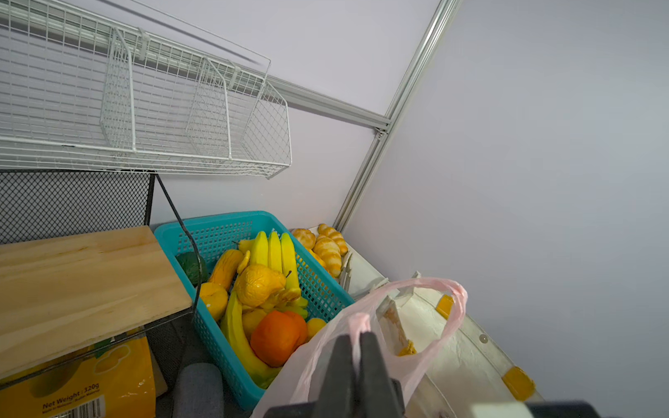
From the camera's viewpoint, the farther of the point at [83, 81] and the point at [372, 274] is the point at [372, 274].
From where the picture was taken, the point at [419, 162] is about 80.1 cm away.
The camera's distance to the point at [283, 83] comes out to 53.8 cm.
In this image, the depth of the point at [545, 2] is roughly 57.8 cm.
Looking at the point at [31, 56] and the point at [604, 48], the one further back is the point at [604, 48].
